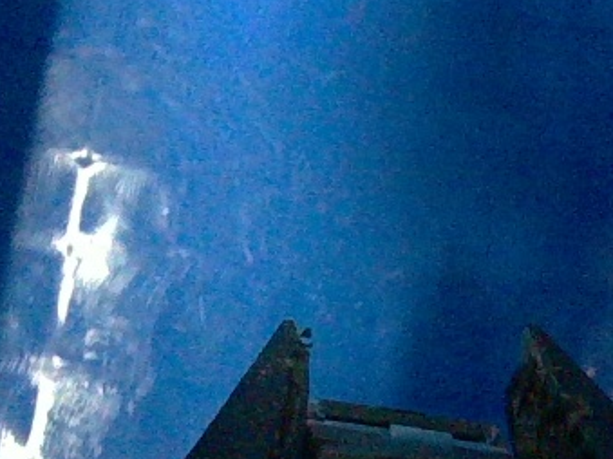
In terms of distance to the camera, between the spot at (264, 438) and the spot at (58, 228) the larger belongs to the spot at (58, 228).
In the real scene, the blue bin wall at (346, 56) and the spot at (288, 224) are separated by 0.055 m, point to point.
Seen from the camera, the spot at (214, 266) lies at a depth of 0.206 m.
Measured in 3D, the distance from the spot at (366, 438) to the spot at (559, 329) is 0.135 m.
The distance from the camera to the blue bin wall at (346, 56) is 0.219 m.
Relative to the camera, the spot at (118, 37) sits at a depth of 0.220 m.
